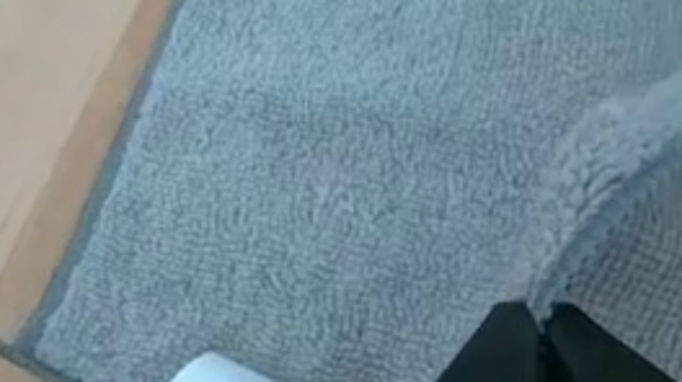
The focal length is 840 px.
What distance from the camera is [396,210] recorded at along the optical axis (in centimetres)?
20.4

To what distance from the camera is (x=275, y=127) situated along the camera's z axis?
22.3 centimetres

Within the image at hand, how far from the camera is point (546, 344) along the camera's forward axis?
0.09 meters

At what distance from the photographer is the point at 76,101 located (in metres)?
0.24

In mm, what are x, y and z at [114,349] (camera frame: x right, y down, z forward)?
(-53, 38, 208)

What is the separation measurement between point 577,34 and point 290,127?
0.257 ft

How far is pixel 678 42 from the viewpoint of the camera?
20.1 cm

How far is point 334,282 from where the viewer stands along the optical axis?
200 mm

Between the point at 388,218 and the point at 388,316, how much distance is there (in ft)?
0.08

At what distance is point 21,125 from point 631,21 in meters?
0.17

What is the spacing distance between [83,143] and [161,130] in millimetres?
22

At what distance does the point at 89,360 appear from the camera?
208 millimetres

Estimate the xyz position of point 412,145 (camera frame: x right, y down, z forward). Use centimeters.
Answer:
(1.9, -1.1, 21.0)

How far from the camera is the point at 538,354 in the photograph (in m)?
0.09

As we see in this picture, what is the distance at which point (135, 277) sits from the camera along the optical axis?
21.4 centimetres

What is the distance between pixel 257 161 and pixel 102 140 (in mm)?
45

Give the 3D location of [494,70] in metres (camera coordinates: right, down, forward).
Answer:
(0.040, -0.031, 0.213)

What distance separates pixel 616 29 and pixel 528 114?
0.03 meters
